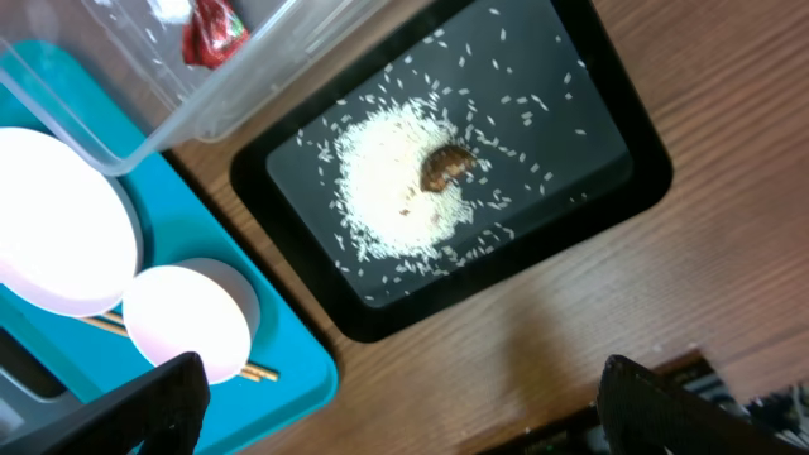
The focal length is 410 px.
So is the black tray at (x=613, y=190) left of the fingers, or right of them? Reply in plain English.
Compared with the jaws, the black tray at (x=613, y=190) is off to the right.
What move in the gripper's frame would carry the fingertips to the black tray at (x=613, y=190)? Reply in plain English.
Using the gripper's own axes, the move from the fingertips to the black tray at (x=613, y=190) is 0.156 m right, 0.030 m down and 0.216 m forward.
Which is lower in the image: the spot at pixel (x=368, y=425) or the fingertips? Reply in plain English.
The spot at pixel (x=368, y=425) is lower in the image.
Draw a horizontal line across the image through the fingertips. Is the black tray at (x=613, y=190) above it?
Yep.
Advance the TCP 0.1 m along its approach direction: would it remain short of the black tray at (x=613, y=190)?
yep
